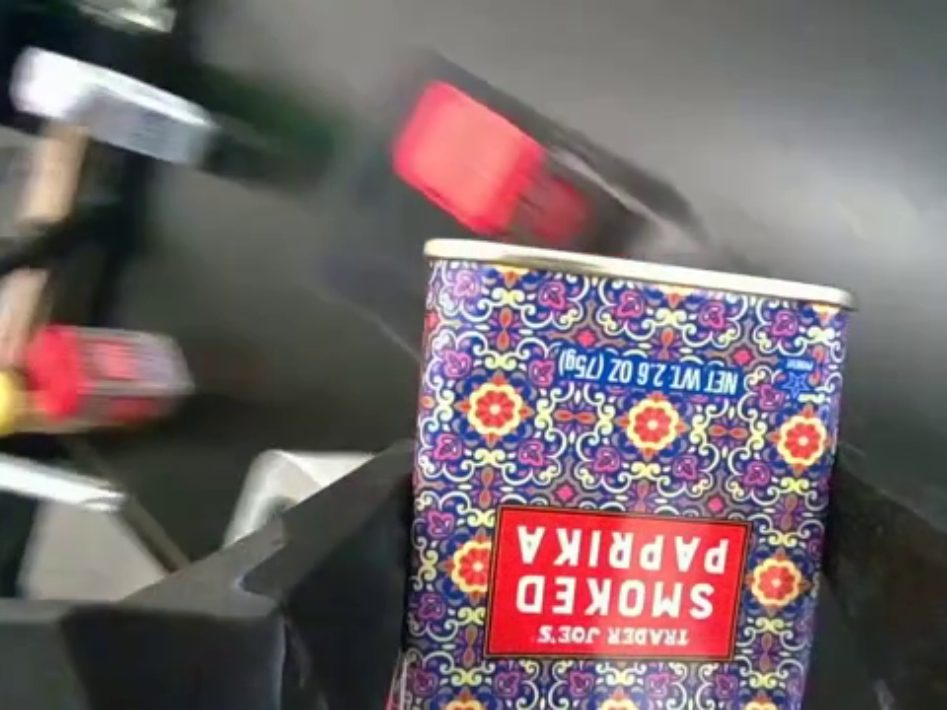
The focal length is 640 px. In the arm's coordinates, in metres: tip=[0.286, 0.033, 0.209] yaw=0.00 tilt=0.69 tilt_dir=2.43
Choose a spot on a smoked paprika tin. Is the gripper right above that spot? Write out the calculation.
Smoked paprika tin: at (622, 501)
Spot straight below the gripper: (618, 466)
Offset right in the picture ~ 0.010 m
Offset up in the picture ~ -0.003 m
Picture right, in the arm's axes = (cos(yaw), sin(yaw)) = (cos(0.00), sin(0.00)) = (1.000, 0.000)
Picture up, in the arm's axes = (-sin(yaw), cos(yaw)) = (0.000, 1.000)
Move = offset right * picture right + offset up * picture up = 0.010 * (1.000, 0.000) + (-0.003) * (0.000, 1.000) = (0.010, -0.003) m
Goal = tip + move = (0.286, 0.033) + (0.010, -0.003) = (0.296, 0.030) m
Length of the move = sqrt(0.010**2 + (-0.003)**2) = 0.010 m
Lined up (within 0.02 m)? 0.010 < 0.02, so yes
